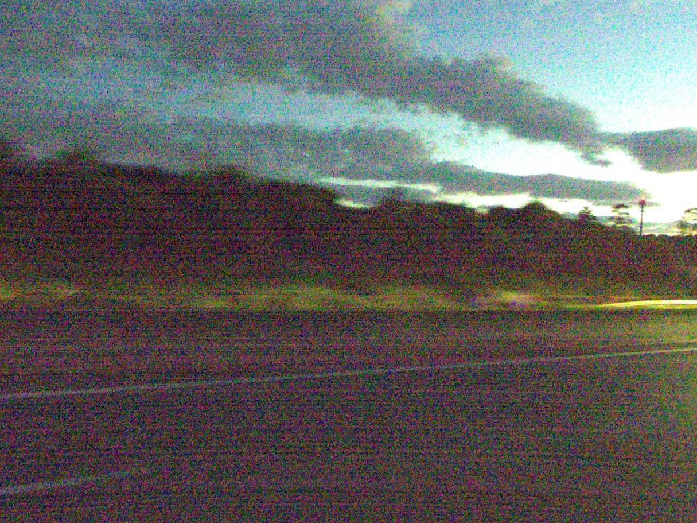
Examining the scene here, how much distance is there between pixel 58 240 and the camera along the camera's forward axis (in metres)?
30.0

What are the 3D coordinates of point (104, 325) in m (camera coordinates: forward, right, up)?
(9.14, -4.07, -1.03)

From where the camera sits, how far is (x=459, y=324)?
13.5m

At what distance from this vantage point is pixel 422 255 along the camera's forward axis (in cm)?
4498

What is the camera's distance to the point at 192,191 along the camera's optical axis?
36.0 meters

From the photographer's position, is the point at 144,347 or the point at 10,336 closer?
the point at 10,336

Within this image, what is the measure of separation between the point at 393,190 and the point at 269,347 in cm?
4578

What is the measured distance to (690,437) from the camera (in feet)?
19.9

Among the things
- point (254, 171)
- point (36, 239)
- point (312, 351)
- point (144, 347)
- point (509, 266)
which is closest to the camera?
point (144, 347)

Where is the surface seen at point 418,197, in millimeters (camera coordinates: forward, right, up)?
(52205, 6298, 5550)

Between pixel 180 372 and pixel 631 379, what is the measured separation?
302 inches

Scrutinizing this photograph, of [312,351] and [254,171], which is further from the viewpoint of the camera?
[254,171]

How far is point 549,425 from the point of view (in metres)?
6.32

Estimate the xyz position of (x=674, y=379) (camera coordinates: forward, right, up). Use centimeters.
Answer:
(1029, 574, -200)

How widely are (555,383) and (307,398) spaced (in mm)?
4323

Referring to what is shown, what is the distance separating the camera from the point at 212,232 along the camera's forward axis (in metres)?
34.5

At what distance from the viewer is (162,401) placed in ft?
22.4

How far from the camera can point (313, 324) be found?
11.3 m

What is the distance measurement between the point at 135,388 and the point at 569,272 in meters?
54.3

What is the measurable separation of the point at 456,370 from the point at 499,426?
416 cm

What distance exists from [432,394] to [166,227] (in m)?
27.8

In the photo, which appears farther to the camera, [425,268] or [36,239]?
[425,268]

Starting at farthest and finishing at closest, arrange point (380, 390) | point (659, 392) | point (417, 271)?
point (417, 271)
point (659, 392)
point (380, 390)
